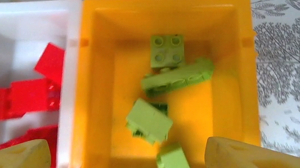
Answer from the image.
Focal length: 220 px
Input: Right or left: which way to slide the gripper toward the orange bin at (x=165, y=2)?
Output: Right.
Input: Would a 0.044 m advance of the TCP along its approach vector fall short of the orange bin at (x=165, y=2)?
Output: Yes.
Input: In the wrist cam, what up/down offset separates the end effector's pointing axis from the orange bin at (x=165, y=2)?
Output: 0.046 m up.
